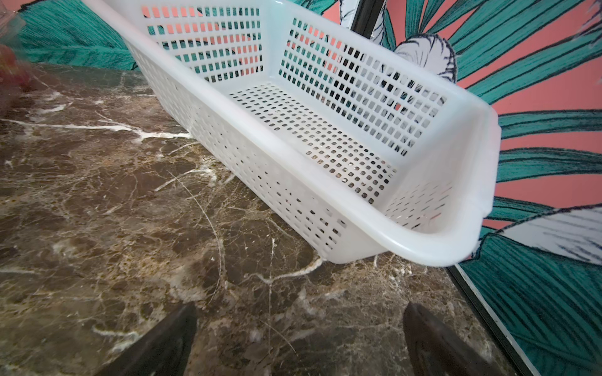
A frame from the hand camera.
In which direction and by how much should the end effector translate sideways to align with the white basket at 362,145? right by 0.09 meters
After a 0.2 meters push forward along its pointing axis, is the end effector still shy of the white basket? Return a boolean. true
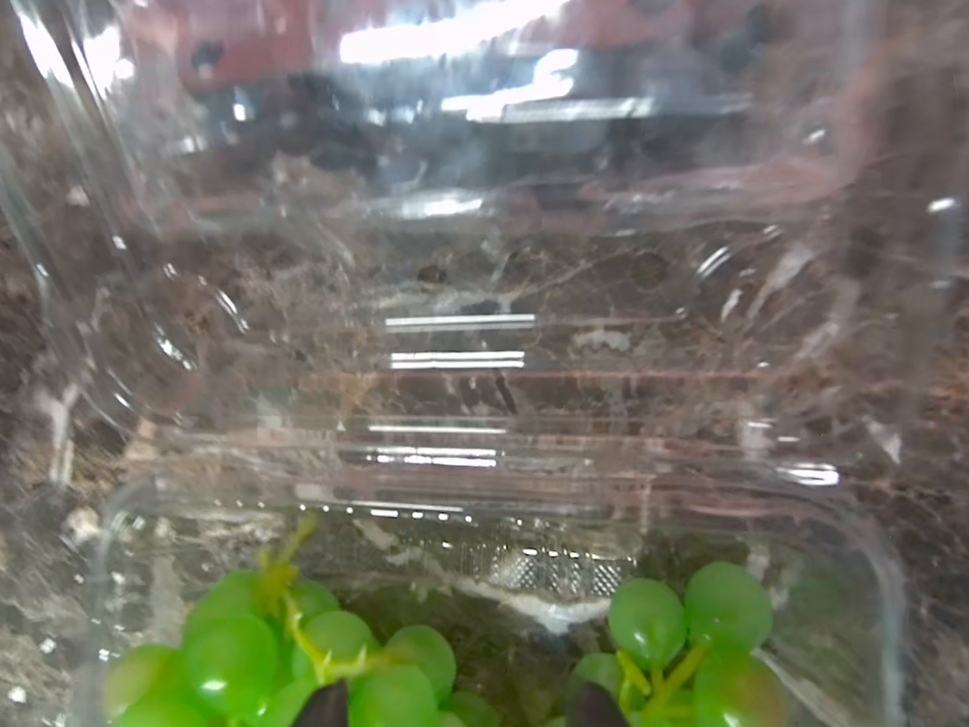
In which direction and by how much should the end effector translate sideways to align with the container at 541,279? right by 0.03 meters
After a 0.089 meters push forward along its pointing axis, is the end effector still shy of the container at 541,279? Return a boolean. true
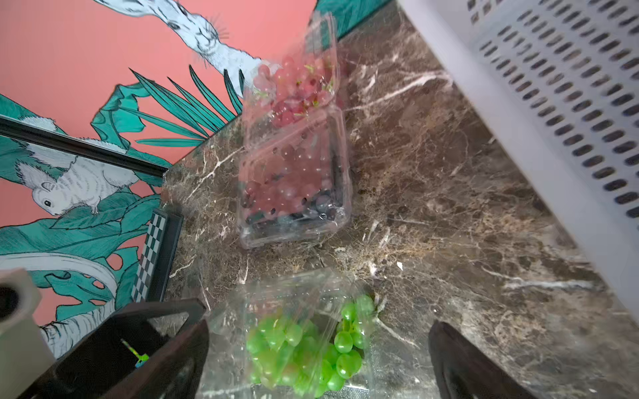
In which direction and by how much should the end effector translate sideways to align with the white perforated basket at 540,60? right by 0.19 meters
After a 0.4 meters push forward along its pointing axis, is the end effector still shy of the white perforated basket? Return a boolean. false
